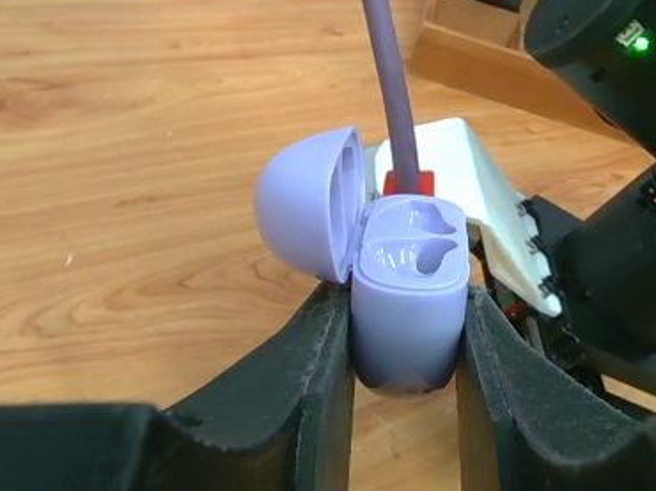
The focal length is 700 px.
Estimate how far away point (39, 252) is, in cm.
35.0
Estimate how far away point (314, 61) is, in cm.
57.9
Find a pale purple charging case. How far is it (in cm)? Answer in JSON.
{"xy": [401, 247], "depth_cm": 12.1}
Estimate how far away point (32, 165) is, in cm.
39.5
